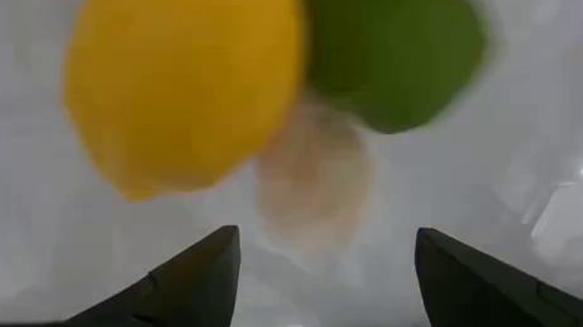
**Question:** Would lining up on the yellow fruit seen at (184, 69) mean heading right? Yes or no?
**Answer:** No.

